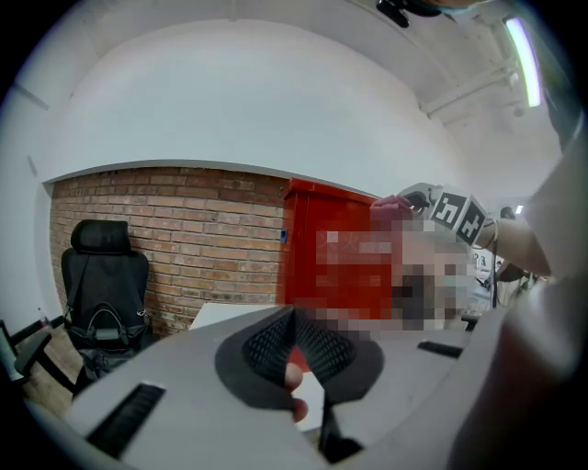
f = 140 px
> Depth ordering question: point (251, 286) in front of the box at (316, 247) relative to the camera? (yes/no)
no
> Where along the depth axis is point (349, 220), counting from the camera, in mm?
Estimated at 311 millimeters.
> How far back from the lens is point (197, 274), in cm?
Maybe 62.9 centimeters.
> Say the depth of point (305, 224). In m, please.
About 0.292 meters.
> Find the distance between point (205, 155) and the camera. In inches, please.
The camera is 19.3 inches from point (205, 155).
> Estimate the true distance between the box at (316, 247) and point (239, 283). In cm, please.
They're about 56.0 centimeters apart.
